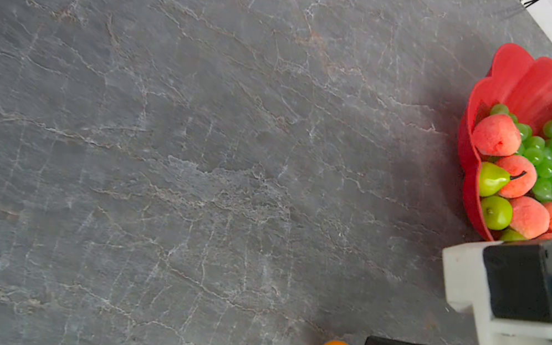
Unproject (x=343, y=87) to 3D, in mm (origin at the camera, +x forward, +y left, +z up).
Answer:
(328, -60, 69)

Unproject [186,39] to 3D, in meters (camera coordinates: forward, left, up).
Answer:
(0.267, 0.063, 0.088)

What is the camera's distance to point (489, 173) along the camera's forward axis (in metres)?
0.360

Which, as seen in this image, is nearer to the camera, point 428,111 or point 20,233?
point 20,233

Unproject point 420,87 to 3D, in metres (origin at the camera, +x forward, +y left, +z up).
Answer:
(0.376, -0.147, 0.080)

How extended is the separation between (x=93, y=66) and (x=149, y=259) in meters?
0.117

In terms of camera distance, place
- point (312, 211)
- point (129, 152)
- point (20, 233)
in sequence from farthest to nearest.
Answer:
1. point (312, 211)
2. point (129, 152)
3. point (20, 233)

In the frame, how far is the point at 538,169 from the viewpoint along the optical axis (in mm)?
392

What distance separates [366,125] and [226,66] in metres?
0.133

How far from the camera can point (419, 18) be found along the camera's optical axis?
1.290ft

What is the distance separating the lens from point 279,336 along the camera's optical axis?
0.853 ft

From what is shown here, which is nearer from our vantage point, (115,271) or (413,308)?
(115,271)

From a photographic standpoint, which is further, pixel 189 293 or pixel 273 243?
pixel 273 243

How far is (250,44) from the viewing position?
29.1 centimetres

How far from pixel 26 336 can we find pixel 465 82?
0.441 metres

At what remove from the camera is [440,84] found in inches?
15.40

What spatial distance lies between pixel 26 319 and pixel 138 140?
110 millimetres

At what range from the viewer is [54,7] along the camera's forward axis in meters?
0.230

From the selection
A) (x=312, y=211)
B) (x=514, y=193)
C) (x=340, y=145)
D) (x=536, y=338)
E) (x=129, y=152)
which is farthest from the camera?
(x=514, y=193)

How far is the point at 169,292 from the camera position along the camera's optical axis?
0.761 feet

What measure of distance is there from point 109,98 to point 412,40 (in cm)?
29.5

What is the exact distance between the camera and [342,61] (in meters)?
0.332

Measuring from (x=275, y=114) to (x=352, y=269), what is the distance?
0.132m
